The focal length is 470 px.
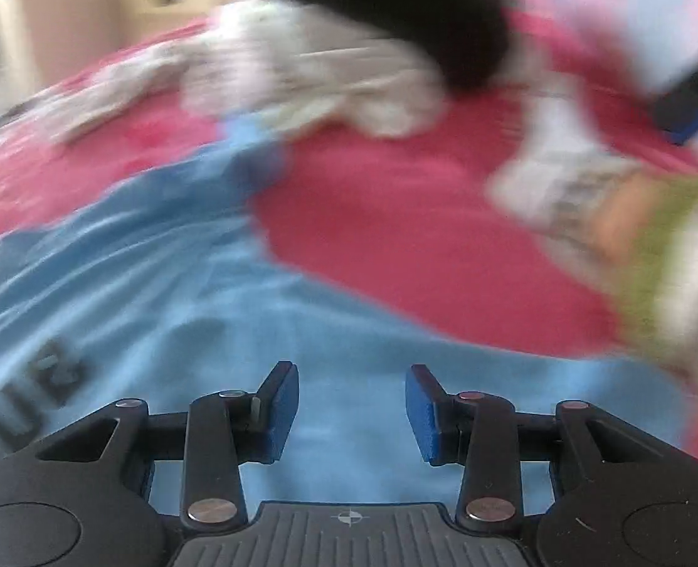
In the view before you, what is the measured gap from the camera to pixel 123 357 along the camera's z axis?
0.836ft

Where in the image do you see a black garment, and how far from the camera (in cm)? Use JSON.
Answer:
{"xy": [401, 2], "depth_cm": 42.6}

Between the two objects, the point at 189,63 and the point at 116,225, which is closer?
the point at 116,225

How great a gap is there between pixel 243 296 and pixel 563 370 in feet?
0.628

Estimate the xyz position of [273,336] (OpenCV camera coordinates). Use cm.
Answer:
(-4.2, 3.0, 26.0)

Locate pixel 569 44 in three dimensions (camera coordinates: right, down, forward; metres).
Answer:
(0.360, -0.387, 0.634)

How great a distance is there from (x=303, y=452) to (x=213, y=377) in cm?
6.8

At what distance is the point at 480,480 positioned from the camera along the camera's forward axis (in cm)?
7.1

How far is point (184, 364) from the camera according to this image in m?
0.251

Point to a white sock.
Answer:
(557,178)

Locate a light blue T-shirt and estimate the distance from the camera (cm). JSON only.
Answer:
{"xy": [150, 291], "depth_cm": 29.1}

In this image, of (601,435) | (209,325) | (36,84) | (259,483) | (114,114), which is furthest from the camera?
(36,84)

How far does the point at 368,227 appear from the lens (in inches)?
13.46

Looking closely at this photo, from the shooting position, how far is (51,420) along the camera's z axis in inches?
8.75

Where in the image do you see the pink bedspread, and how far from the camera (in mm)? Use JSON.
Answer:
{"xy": [413, 216], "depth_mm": 352}

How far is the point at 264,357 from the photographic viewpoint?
0.253 m

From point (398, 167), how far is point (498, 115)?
6.34 inches

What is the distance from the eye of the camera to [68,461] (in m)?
0.071

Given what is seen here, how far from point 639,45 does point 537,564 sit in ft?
1.845

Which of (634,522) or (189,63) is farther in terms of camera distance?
(189,63)

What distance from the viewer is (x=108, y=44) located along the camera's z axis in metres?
1.372
